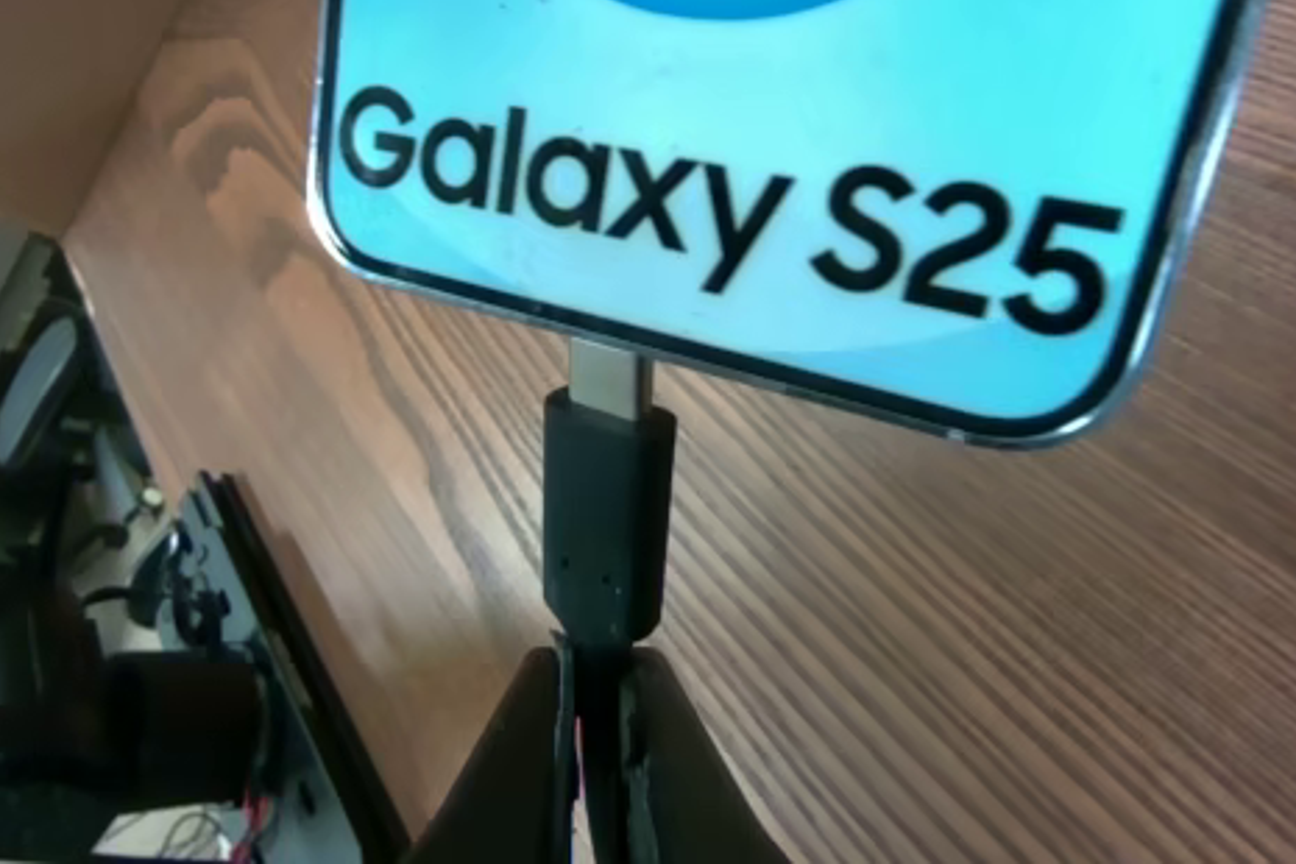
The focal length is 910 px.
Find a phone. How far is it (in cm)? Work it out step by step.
Pixel: (770, 115)
Endpoints: (313, 153), (1219, 153)
Apparent size = 1219 − 313 = 906 px
True size ≈ 7.0 cm
Distance = focal length × true size ÷ apparent size = 910 × 7.0 ÷ 906 = 7.0 cm
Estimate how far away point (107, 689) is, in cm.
33.4
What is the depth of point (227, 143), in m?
0.603
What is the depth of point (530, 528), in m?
0.349
